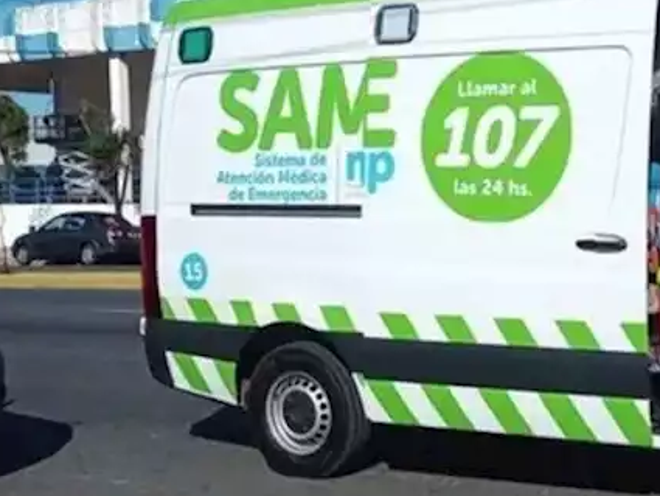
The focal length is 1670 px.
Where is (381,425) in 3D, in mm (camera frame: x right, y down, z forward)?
(294, 1012, 9537)

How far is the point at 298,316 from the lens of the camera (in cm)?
891

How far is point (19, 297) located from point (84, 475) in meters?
16.3

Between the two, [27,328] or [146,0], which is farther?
[146,0]

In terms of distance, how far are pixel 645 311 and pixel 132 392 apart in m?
6.69

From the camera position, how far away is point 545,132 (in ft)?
25.6

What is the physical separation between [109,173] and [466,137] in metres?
35.7

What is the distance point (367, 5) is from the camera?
8581 mm

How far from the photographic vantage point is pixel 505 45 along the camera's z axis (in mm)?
7974

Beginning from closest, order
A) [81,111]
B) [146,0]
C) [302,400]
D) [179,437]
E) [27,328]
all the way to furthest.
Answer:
[302,400]
[179,437]
[27,328]
[146,0]
[81,111]

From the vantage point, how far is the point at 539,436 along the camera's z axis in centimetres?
804

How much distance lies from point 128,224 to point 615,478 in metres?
31.6

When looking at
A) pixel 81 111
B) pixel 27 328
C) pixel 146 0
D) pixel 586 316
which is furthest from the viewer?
pixel 81 111

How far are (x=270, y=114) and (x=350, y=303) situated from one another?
44.7 inches

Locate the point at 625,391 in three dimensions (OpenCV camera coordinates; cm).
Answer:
(135, 65, 755)

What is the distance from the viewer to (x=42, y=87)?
166ft

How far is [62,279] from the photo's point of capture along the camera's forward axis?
32.4 meters

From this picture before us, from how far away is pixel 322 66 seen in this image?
876cm

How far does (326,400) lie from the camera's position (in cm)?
899

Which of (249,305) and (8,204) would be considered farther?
(8,204)

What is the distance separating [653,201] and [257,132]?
2508 millimetres

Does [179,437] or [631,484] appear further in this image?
[179,437]

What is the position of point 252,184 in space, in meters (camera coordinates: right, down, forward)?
(-0.41, -0.34, 9.11)
